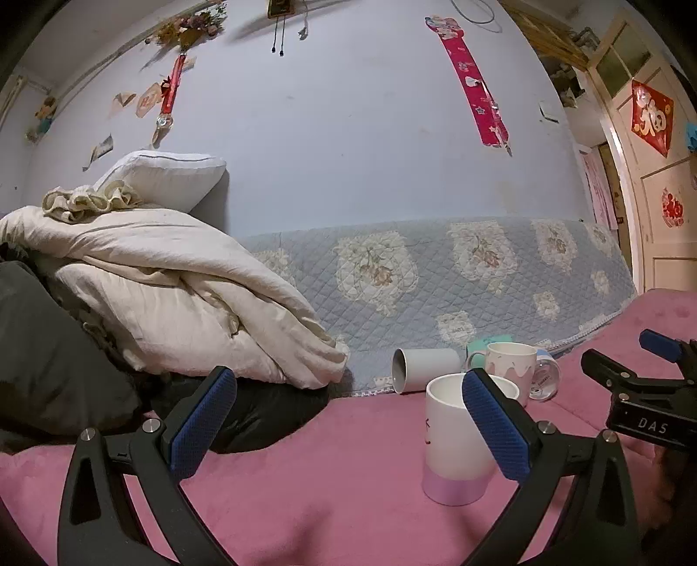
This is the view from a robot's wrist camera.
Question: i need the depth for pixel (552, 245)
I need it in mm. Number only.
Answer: 621

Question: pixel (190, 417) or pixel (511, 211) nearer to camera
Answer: pixel (190, 417)

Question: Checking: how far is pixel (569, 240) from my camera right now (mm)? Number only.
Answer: 623

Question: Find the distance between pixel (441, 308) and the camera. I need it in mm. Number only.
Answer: 592

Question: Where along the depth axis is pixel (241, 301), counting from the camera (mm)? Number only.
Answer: 347

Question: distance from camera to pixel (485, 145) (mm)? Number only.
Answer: 706

